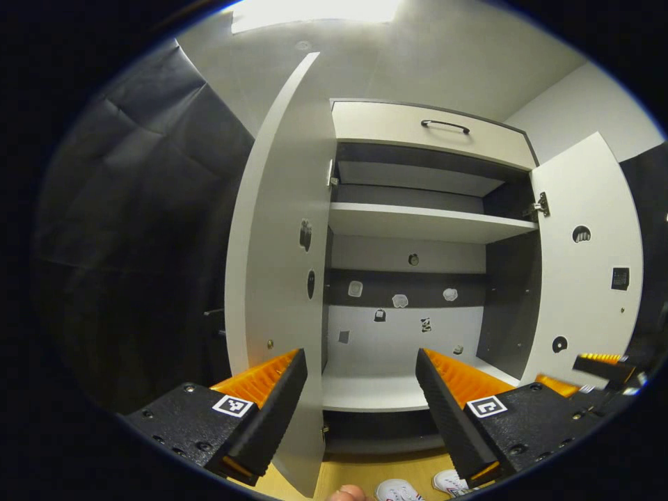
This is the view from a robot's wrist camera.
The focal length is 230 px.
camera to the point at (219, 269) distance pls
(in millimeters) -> Looks like 785 millimeters.
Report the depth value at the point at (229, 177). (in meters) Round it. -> About 0.83 meters.
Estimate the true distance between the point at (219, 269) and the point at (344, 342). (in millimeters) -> That's roughly 556 millimeters.
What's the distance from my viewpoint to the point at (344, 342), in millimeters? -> Close to 585 millimeters.
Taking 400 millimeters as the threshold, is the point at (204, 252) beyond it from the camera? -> Yes
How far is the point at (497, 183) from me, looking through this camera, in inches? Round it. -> 19 inches, roughly.
